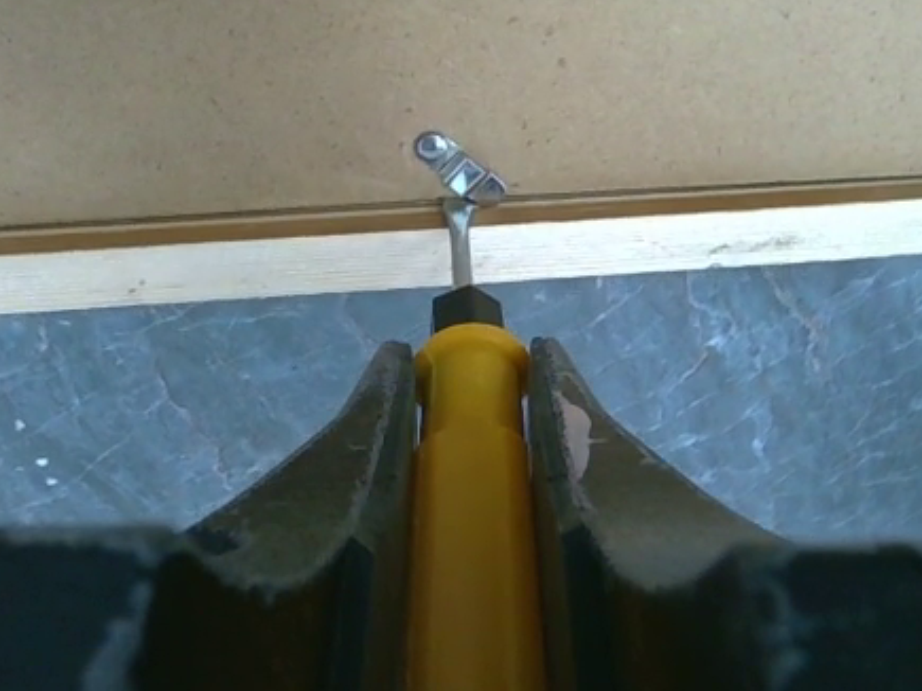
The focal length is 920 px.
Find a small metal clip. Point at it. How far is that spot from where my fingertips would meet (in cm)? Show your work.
Where the fingertips would meet: at (477, 359), depth: about 14.9 cm
Small metal clip: at (465, 176), depth: about 20.4 cm
Forward = object depth - fingertip depth = 20.4 - 14.9 = 5.5 cm
Right of the fingertips: about -0.3 cm
Down from the fingertips: about -3.4 cm
Distance = sqrt(forward^2 + right^2 + down^2) = sqrt(5.5^2 + (-0.3)^2 + (-3.4)^2) = 6.5 cm
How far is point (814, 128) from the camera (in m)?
0.208
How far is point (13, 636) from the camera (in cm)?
3.2
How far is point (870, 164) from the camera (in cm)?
21.5
